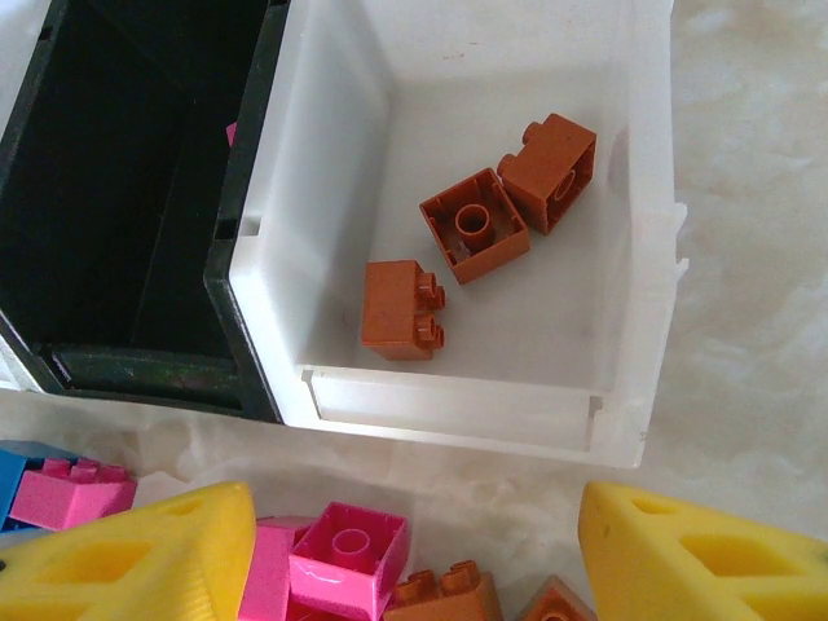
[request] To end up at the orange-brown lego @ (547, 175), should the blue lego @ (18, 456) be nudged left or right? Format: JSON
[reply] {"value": "right"}
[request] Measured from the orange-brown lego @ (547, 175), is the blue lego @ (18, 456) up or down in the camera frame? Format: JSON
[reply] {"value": "down"}
